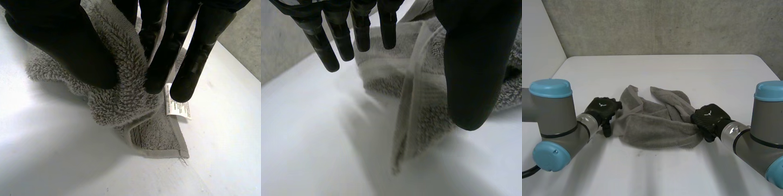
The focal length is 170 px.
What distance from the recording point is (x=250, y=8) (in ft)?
1.77

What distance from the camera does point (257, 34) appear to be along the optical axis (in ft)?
1.79

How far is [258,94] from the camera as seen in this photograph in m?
0.49

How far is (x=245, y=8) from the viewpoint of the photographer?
55.1 centimetres

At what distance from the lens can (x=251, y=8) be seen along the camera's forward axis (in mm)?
540

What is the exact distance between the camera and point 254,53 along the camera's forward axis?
563mm

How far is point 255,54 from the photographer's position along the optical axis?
22.07 inches

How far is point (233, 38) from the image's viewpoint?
0.59 meters
